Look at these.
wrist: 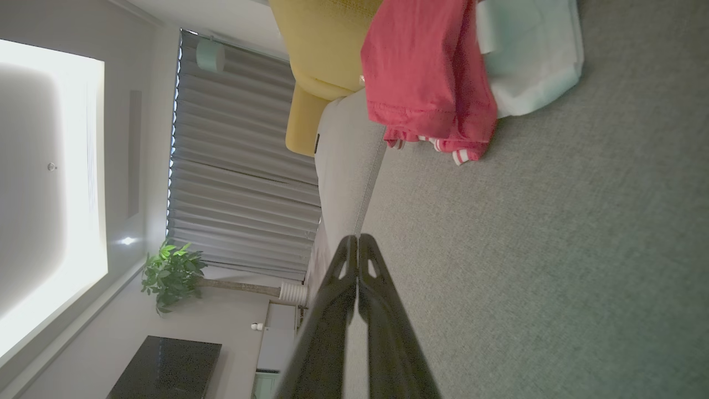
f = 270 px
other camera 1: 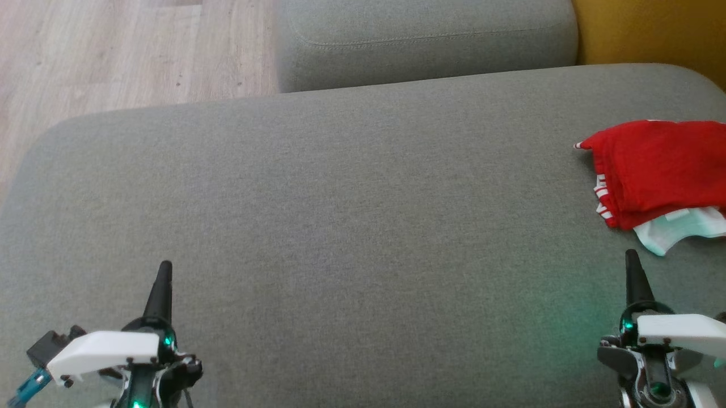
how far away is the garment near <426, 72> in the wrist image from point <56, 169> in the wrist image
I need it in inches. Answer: about 136 inches
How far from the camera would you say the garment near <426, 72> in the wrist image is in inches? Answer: about 7 inches
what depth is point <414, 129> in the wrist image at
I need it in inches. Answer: about 7 inches
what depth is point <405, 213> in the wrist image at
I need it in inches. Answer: about 11 inches
